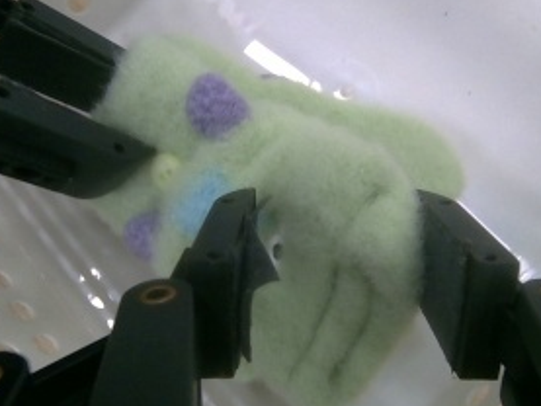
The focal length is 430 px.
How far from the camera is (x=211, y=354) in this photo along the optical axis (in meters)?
0.067

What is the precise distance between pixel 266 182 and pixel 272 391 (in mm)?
91

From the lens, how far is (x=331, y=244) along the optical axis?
83 millimetres

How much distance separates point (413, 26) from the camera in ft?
0.524

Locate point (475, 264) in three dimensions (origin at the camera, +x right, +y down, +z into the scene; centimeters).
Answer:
(3.3, 1.0, 6.8)

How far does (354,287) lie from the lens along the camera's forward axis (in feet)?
0.271

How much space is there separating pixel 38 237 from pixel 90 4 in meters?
0.098

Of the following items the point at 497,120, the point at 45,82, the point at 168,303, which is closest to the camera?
the point at 168,303

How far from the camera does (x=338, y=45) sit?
165 mm

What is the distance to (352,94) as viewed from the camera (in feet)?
0.529

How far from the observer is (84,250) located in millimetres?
175

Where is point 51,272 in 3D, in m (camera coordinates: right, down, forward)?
(-0.088, 0.028, 0.176)

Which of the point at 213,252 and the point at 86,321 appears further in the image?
the point at 86,321

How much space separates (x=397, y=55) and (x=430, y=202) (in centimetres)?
9.4

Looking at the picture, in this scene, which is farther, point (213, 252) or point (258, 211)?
point (258, 211)

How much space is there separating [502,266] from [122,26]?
18.2 centimetres

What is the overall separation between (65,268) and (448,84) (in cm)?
16.6

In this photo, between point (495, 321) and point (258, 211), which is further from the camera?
point (258, 211)

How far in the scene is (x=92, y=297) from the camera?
6.74 inches

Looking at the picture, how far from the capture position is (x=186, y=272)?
6.9 centimetres

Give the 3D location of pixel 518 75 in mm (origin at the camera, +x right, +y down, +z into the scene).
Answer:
(91, -47, 149)

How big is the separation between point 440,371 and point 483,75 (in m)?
0.106

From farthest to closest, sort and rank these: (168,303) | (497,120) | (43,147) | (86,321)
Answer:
1. (86,321)
2. (497,120)
3. (43,147)
4. (168,303)
